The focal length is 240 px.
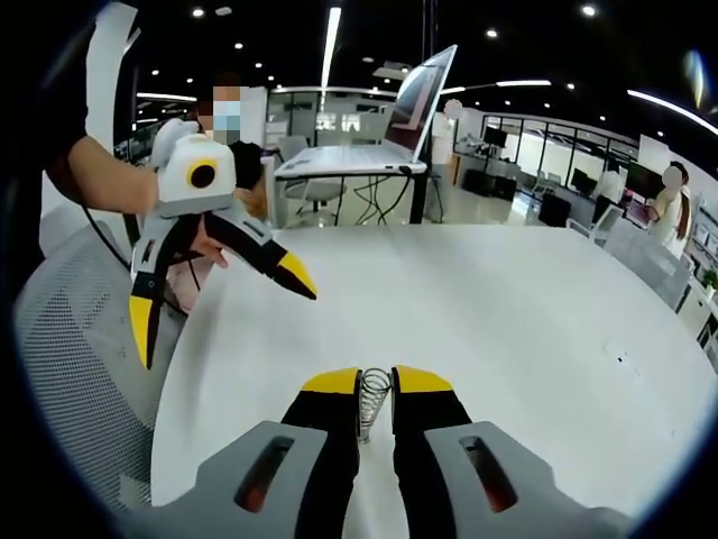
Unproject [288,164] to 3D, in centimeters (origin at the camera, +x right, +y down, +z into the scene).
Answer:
(-15.4, -19.6, 41.0)

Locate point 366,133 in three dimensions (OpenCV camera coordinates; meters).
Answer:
(-0.057, -2.832, 4.497)

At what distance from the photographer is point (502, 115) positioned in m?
4.408

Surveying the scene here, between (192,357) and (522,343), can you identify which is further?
(522,343)

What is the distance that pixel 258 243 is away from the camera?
20.3 cm

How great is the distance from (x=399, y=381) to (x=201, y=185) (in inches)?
7.98

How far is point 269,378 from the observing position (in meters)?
0.193

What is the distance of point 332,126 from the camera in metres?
4.415

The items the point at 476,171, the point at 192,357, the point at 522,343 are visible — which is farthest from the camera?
the point at 476,171

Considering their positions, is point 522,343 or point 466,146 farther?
point 466,146

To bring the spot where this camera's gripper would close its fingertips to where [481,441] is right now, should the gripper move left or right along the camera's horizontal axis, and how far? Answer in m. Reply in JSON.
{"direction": "right", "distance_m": 0.027}

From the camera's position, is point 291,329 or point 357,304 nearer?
point 291,329

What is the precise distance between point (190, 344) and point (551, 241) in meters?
0.854

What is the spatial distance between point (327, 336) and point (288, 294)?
3.56 inches

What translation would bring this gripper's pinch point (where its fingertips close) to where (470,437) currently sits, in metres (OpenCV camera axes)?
(0.024, -0.014, -0.076)

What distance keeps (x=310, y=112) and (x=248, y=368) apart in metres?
5.445

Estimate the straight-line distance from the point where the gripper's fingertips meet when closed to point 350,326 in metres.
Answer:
0.141

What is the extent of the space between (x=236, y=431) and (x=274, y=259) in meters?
0.161

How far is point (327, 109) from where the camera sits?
14.085 feet

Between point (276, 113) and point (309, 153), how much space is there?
506.4 cm

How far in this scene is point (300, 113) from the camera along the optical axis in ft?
13.892

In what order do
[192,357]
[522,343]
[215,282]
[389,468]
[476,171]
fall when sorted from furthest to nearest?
[476,171] > [215,282] > [522,343] > [192,357] > [389,468]

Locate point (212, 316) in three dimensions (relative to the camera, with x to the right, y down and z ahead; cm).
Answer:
(-19.9, 6.3, 25.2)

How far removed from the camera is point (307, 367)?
211 millimetres

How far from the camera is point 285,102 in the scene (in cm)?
405.7

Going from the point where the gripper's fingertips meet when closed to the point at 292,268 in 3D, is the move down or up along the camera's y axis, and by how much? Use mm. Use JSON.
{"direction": "up", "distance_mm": 60}

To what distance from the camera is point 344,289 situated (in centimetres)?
32.4
